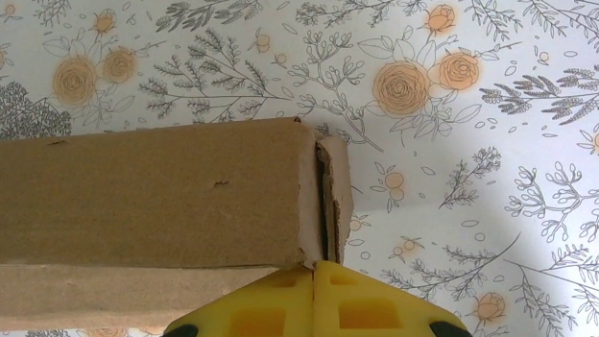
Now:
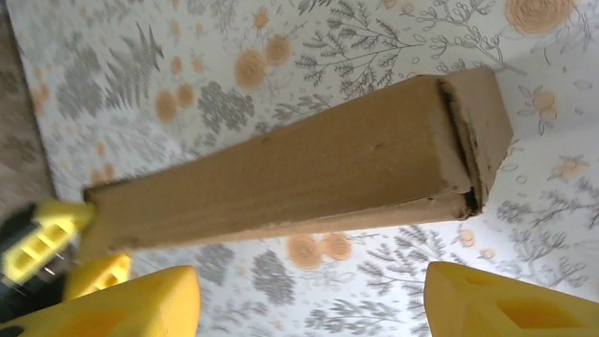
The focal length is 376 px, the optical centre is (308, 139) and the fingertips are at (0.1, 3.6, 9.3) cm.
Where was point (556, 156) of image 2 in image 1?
[398, 235]
